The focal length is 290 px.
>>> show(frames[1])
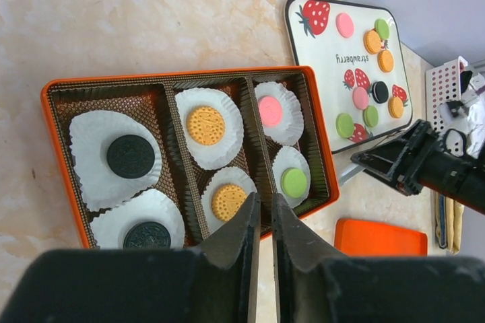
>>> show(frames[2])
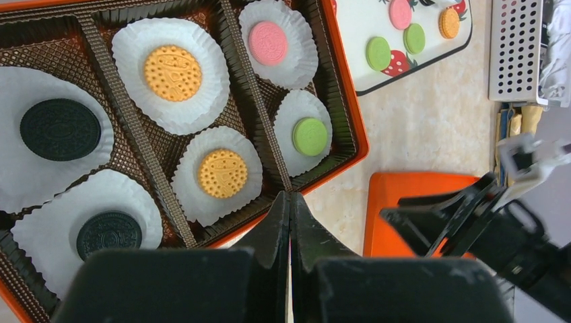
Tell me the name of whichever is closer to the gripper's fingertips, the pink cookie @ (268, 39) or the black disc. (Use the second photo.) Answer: the black disc
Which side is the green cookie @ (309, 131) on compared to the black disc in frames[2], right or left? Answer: right
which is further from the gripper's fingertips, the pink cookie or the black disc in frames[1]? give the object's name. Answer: the pink cookie
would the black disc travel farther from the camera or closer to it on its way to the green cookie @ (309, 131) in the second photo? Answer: farther
